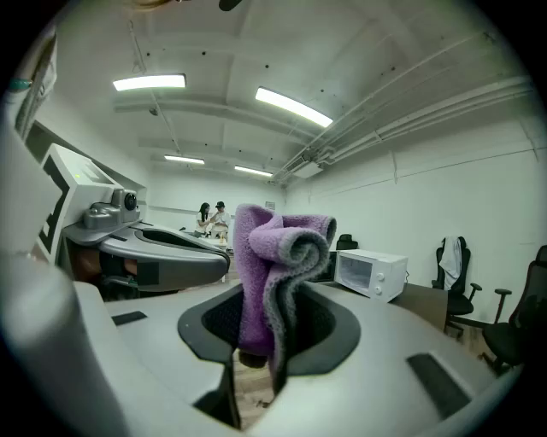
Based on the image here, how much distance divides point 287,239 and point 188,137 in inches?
175.00

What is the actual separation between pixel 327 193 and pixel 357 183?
94.4cm

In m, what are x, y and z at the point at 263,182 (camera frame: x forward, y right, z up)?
(5.317, -0.422, 1.488)

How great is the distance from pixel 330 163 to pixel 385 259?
2.870m

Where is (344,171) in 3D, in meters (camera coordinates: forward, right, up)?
(2.882, 1.762, 1.133)

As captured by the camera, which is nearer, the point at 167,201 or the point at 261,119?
the point at 261,119

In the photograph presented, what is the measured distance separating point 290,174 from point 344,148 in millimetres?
2279

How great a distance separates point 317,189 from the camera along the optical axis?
3.829 m

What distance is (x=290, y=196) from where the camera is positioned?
211.85 inches

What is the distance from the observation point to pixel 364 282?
77.4cm

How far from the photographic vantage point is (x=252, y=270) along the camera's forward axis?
8.4 cm

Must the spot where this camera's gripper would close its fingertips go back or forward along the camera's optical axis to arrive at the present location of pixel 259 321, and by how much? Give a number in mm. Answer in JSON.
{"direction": "back", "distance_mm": 34}

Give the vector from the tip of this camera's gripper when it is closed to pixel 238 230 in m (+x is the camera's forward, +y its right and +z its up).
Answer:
(0.001, -0.023, 0.042)

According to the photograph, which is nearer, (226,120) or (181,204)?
(226,120)

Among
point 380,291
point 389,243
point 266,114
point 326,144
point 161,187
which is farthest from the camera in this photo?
point 161,187

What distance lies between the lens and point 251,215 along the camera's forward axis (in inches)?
4.57

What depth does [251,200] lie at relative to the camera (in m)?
5.126

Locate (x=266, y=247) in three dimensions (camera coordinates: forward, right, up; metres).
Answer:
(0.075, -0.004, -0.018)

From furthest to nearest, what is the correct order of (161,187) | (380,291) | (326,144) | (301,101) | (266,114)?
(161,187) → (326,144) → (266,114) → (301,101) → (380,291)

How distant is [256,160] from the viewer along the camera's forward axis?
418.1cm

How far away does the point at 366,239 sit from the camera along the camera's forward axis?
2.216 meters

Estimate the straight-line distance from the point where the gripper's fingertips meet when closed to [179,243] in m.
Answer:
0.101

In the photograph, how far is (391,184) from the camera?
5.990 feet

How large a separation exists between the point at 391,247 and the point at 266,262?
263.7 centimetres

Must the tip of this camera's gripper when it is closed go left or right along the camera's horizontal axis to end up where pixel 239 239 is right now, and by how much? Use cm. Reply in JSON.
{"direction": "left", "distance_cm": 2.0}

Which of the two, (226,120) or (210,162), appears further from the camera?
(210,162)

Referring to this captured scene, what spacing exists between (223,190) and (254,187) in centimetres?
123.0
